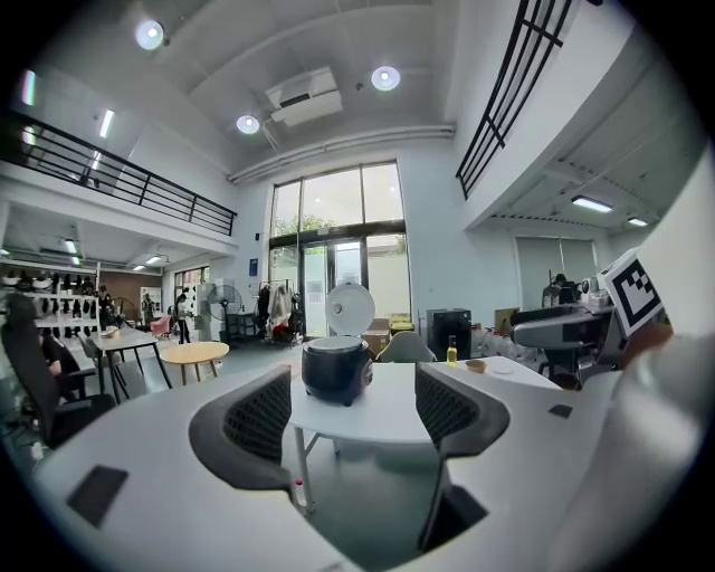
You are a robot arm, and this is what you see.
Q1. At which pixel can you see a cooker, and how far away, in metres?
A1. (335, 366), 0.60 metres

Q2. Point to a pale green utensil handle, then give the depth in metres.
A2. Not visible.

